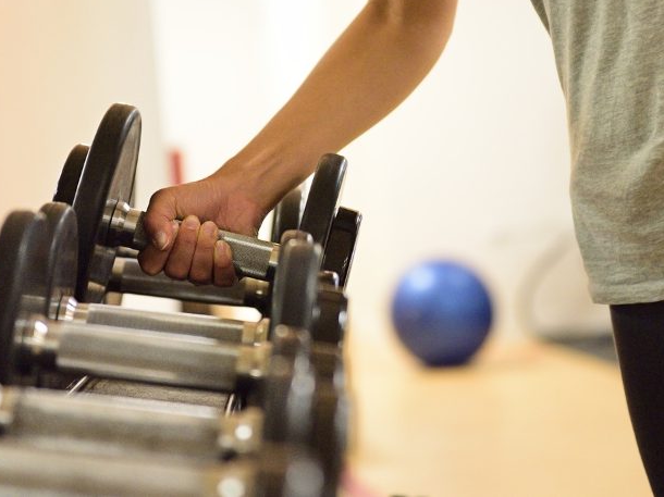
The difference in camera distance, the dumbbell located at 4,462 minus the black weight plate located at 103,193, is -0.5 m.
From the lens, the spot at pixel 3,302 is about 1.7 m away.
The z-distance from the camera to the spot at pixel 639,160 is 2.2 m.
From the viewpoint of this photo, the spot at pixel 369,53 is 2.5 m away.
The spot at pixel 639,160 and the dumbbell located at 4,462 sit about 0.9 m from each other.
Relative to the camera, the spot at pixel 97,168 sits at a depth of 2.0 m.
